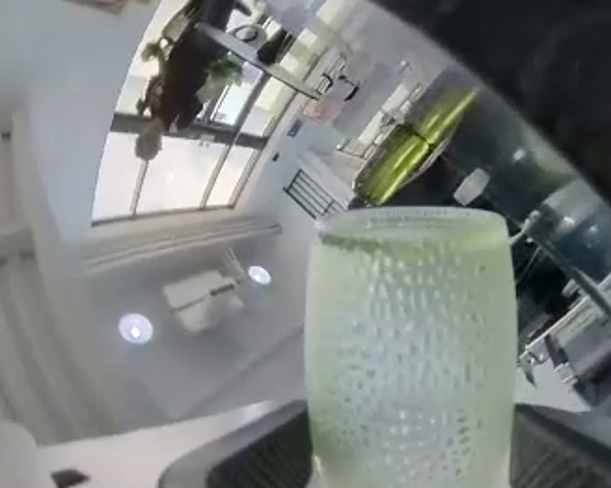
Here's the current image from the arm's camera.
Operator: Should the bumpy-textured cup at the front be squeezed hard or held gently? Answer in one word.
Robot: Gently
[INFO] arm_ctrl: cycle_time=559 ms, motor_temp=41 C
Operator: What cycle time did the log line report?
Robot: 559 ms
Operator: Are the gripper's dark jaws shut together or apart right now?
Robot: Apart, not fully closed
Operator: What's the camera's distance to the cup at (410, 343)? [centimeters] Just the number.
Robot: 7.1
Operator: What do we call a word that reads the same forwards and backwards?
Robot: It is called a palindrome.
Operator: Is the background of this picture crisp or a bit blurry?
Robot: A bit blurry
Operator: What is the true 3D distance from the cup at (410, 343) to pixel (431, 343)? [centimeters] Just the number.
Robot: 0.6
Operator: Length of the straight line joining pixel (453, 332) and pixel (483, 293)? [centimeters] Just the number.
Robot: 1.5
